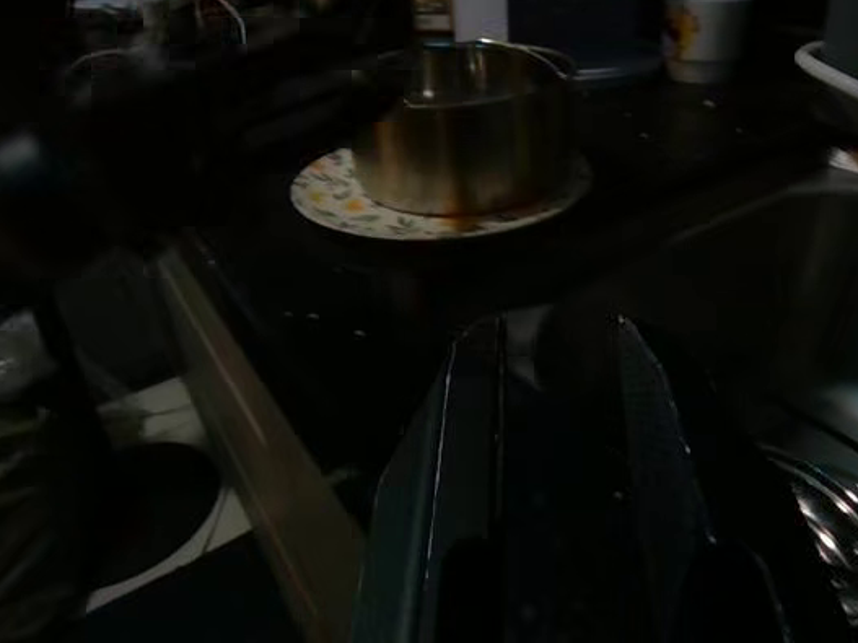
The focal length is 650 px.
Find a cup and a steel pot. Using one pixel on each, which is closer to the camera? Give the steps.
Cup: at (705, 20), depth ≈ 63.6 cm
Steel pot: at (472, 142), depth ≈ 36.1 cm
Compare the depths: 36.1 < 63.6
Closer: steel pot
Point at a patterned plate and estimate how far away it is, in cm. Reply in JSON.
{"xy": [329, 194], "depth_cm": 42.1}
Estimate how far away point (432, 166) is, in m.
0.368
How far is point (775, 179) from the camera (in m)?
0.504
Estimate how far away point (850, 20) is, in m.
0.494
